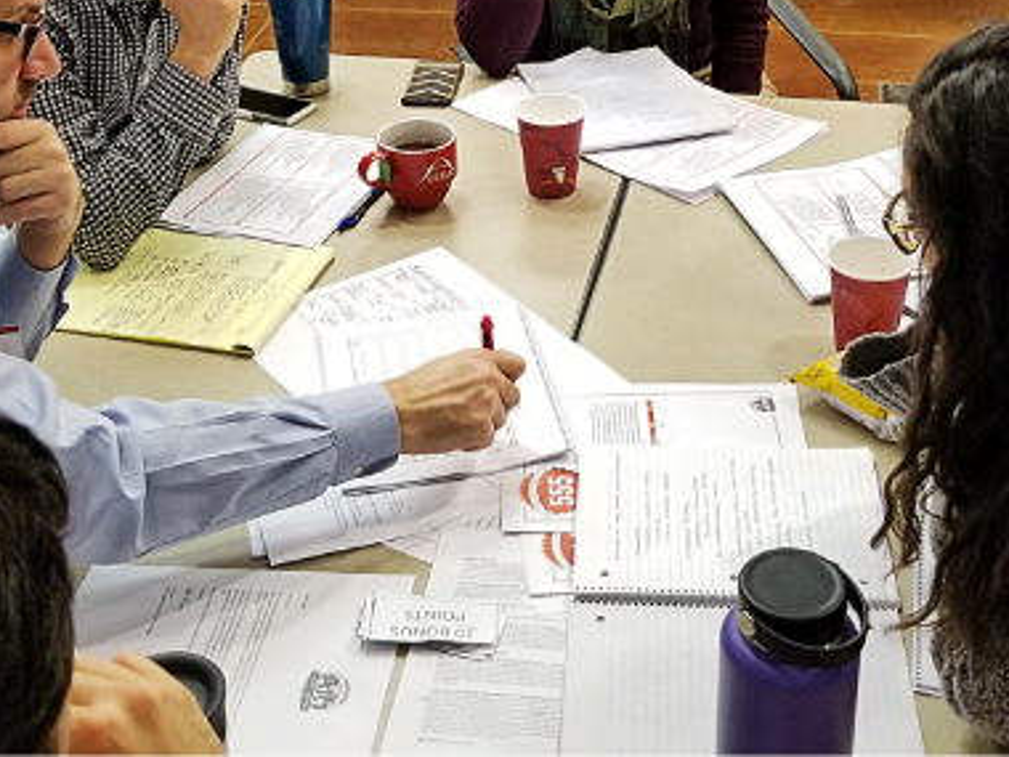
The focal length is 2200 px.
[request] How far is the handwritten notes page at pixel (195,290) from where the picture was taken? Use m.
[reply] Roughly 1.902m
